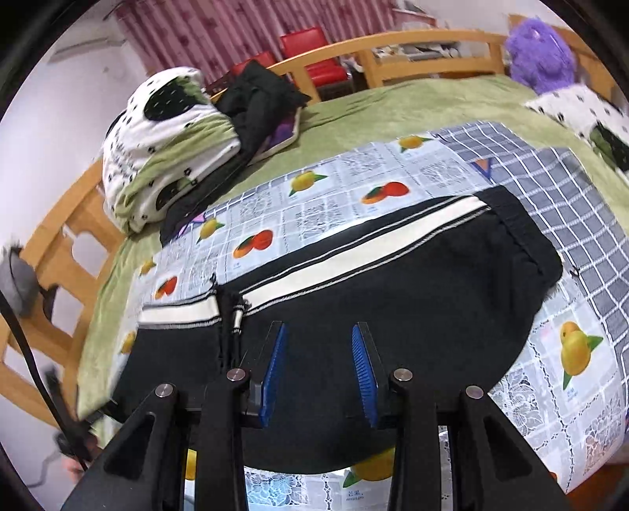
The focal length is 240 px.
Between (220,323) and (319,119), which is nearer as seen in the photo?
(220,323)

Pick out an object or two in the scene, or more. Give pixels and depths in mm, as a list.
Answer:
- bed (393, 110): 608 mm
- drawcord (235, 315): 300 mm
- fruit-print cloth (334, 204): 413 mm
- pants (393, 299): 252 mm
- gathered waistband (526, 239): 217 mm

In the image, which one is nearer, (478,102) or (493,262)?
(493,262)

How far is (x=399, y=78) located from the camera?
29.46 inches

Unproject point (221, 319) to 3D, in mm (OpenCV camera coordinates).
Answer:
(-130, 70, 299)

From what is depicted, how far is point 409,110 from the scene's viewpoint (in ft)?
1.914

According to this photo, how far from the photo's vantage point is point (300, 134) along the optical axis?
2.342ft

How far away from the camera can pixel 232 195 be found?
60.5 cm

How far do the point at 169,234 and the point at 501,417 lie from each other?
0.765 metres

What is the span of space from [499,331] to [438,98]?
0.783 m

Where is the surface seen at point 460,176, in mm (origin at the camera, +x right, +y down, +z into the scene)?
(243, -156, 345)

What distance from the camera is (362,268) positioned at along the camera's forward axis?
0.284m

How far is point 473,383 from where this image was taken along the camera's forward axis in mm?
172

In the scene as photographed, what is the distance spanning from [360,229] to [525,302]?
0.230 meters

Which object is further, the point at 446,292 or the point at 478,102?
the point at 478,102

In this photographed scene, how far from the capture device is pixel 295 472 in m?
0.169

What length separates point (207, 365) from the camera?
10.48 inches

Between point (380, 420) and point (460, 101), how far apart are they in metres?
0.887
